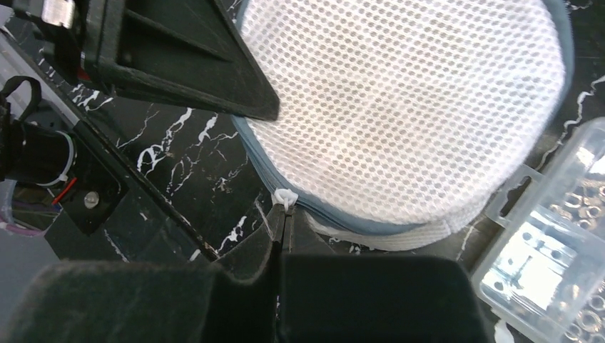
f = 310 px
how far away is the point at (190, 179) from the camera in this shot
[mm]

313 millimeters

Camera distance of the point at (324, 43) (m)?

0.16 meters

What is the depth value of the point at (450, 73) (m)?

0.15 meters

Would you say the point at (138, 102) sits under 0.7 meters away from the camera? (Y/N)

Y

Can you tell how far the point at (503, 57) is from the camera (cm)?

14 centimeters

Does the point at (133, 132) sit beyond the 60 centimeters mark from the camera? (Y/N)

N

